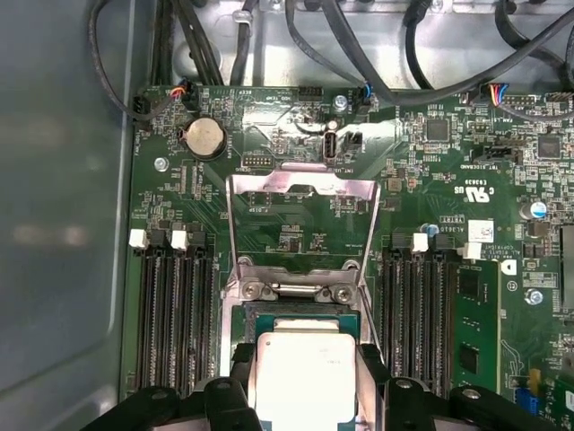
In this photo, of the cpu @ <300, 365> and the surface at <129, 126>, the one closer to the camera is the cpu @ <300, 365>.
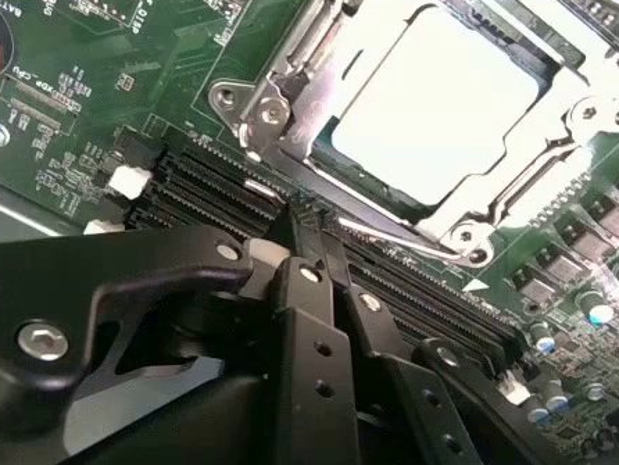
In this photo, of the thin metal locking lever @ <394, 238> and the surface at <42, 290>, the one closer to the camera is the surface at <42, 290>.
